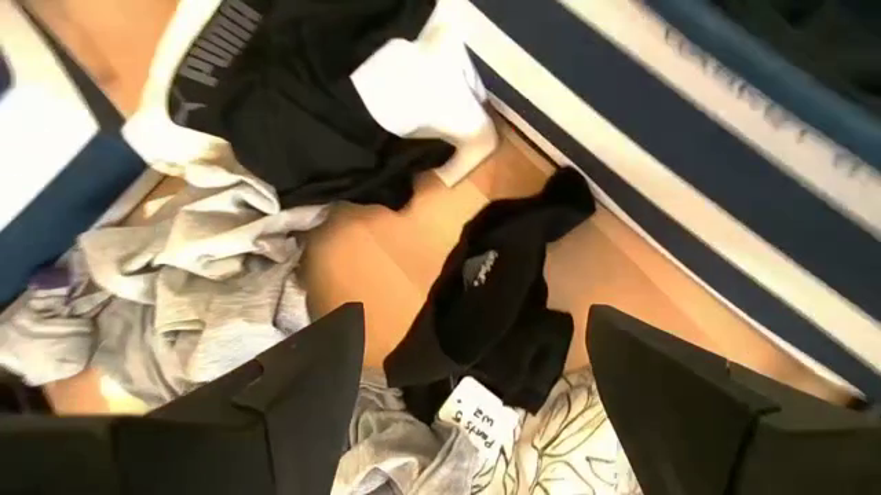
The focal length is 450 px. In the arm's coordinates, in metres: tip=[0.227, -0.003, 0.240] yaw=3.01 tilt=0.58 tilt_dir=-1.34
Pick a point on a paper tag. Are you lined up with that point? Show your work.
Paper tag: at (475, 411)
Spot straight below the gripper: (522, 329)
Error right in the picture ≈ -0.034 m
Error up in the picture ≈ -0.058 m
Picture right, in the arm's axes = (cos(yaw), sin(yaw)) = (cos(3.01), sin(3.01)) = (-0.991, 0.131)
Picture up, in the arm's axes = (-sin(yaw), cos(yaw)) = (-0.131, -0.991)
Move = error right × picture right + error up × picture up = -0.034 × (-0.991, 0.131) + (-0.058) × (-0.131, -0.991) = (0.041, 0.053) m
Target = tip + move = (0.227, -0.003) + (0.041, 0.053) = (0.268, 0.050) m
Length of the move = √(0.041² + 0.053²) = 0.067 m
Lined up (within 0.02 m)? 0.067 ≥ 0.02, so no
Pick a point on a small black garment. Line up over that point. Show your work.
Small black garment: at (487, 334)
Spot straight below the gripper: (522, 329)
Error right in the picture ≈ -0.020 m
Error up in the picture ≈ -0.004 m
Picture right, in the arm's axes = (cos(yaw), sin(yaw)) = (cos(3.01), sin(3.01)) = (-0.991, 0.131)
Picture up, in the arm's axes = (-sin(yaw), cos(yaw)) = (-0.131, -0.991)
Move = error right × picture right + error up × picture up = -0.020 × (-0.991, 0.131) + (-0.004) × (-0.131, -0.991) = (0.020, 0.001) m
Target = tip + move = (0.227, -0.003) + (0.020, 0.001) = (0.247, -0.002) m
Length of the move = √(0.020² + 0.001²) = 0.02002 m
Lined up before the move (within 0.02 m)? 0.02002 ≥ 0.02, so no
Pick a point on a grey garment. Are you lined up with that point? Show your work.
Grey garment: at (410, 472)
Spot straight below the gripper: (522, 329)
Error right in the picture ≈ -0.074 m
Error up in the picture ≈ -0.095 m
Picture right, in the arm's axes = (cos(yaw), sin(yaw)) = (cos(3.01), sin(3.01)) = (-0.991, 0.131)
Picture up, in the arm's axes = (-sin(yaw), cos(yaw)) = (-0.131, -0.991)
Move = error right × picture right + error up × picture up = -0.074 × (-0.991, 0.131) + (-0.095) × (-0.131, -0.991) = (0.086, 0.084) m
Target = tip + move = (0.227, -0.003) + (0.086, 0.084) = (0.313, 0.081) m
Length of the move = √(0.086² + 0.084²) = 0.120 m
Lined up (within 0.02 m)? 0.120 ≥ 0.02, so no
